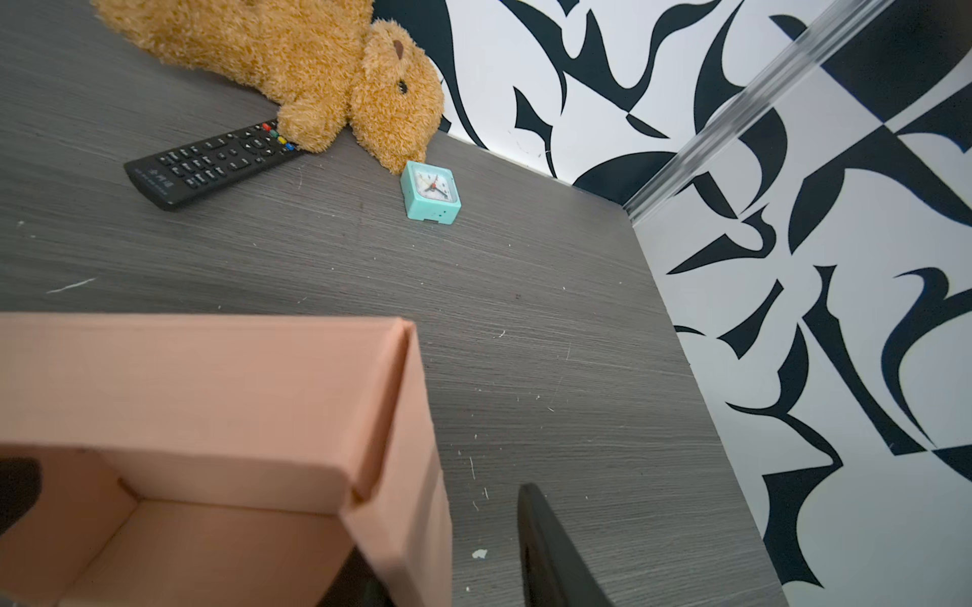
Using the camera axes x right, y down, z forward, what are the x, y, z coordinates of the black remote control in millimeters?
Answer: (-228, -105, 280)
What is the 3D position of the small teal square alarm clock relative to the camera, given as x, y, z in millimeters with axes x right, y down, z forward?
Answer: (-40, -126, 392)
